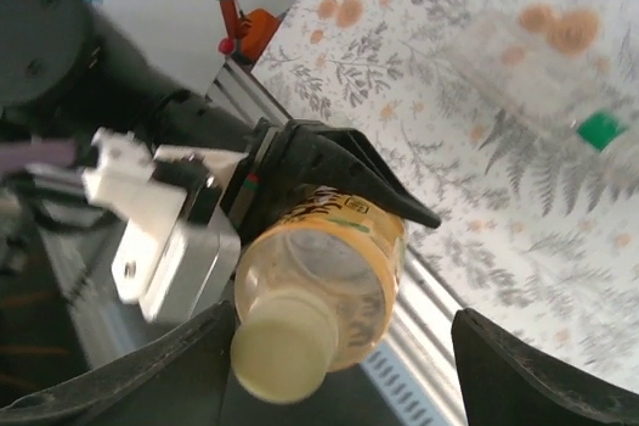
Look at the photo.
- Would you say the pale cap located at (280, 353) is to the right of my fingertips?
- no
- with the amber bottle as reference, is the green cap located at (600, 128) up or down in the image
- up
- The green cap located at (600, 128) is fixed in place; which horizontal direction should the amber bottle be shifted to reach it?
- right
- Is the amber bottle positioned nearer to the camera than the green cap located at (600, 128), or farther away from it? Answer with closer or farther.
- closer
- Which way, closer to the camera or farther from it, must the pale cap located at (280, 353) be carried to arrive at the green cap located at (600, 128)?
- farther
